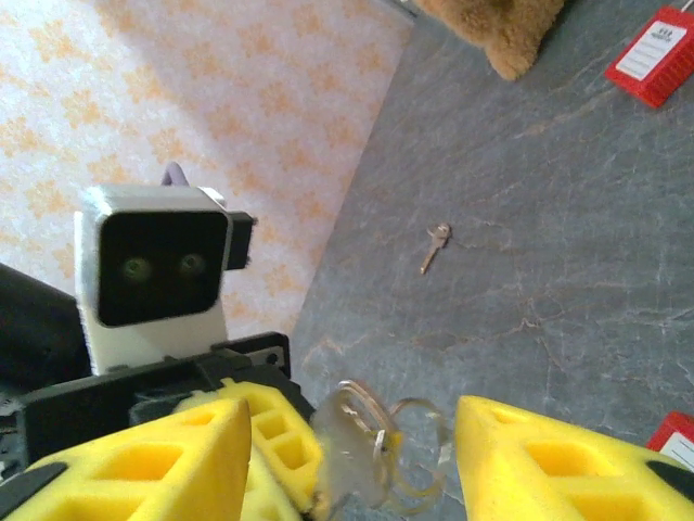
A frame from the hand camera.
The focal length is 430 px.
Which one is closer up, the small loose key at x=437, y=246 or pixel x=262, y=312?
the small loose key at x=437, y=246

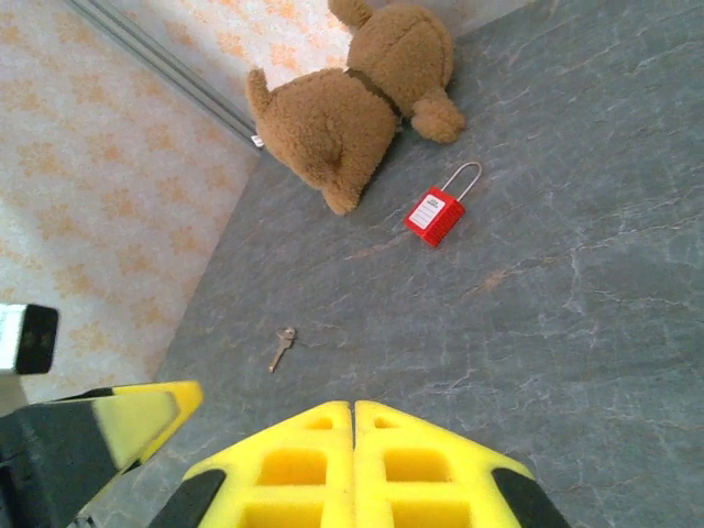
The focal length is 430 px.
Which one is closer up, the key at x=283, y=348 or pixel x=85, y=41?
the key at x=283, y=348

